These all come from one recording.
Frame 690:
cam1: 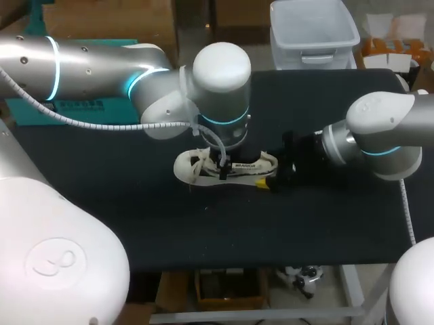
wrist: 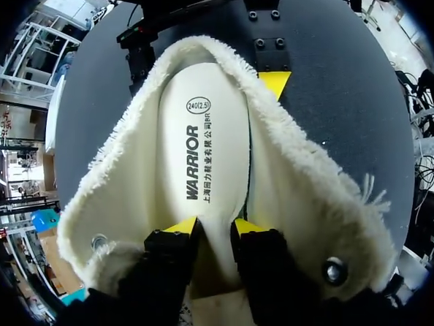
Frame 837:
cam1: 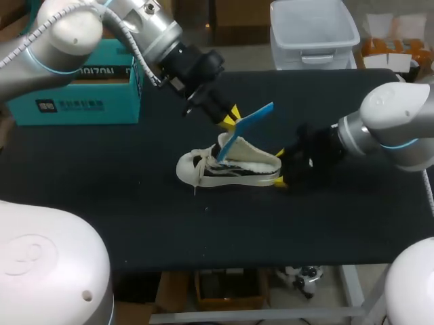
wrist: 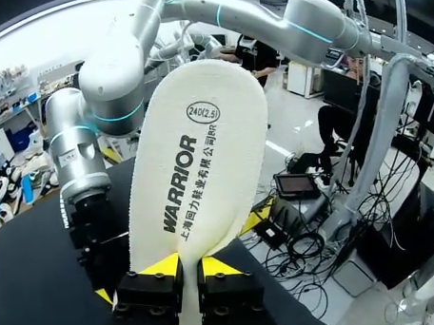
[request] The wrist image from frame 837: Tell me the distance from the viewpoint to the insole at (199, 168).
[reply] 9.7 cm.
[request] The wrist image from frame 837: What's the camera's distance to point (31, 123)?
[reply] 265.6 cm.
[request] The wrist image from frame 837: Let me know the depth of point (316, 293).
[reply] 80.8 cm.
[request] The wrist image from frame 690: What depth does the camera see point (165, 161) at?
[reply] 10.3 cm.
